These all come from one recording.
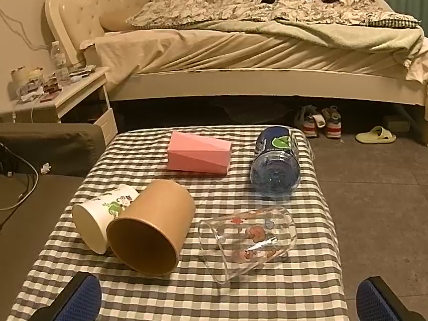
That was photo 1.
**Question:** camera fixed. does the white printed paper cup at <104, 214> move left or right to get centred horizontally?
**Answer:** Right

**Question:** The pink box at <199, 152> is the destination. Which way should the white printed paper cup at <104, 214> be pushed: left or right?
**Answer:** Right

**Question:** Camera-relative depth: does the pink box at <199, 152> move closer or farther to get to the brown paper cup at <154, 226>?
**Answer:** Closer

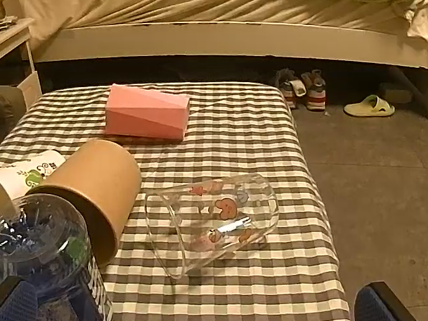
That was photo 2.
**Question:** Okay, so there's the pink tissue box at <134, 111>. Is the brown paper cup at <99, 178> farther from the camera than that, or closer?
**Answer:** Closer

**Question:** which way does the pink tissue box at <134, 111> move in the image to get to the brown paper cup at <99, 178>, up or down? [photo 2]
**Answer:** Down

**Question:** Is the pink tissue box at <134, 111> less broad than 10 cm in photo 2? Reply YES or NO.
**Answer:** YES

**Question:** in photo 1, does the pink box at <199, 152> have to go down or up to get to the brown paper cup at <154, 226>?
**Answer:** Down

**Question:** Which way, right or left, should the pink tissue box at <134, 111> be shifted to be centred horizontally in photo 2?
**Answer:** Right

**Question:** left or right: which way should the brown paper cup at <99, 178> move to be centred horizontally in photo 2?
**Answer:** Right

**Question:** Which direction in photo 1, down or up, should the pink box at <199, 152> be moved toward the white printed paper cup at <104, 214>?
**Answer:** Down

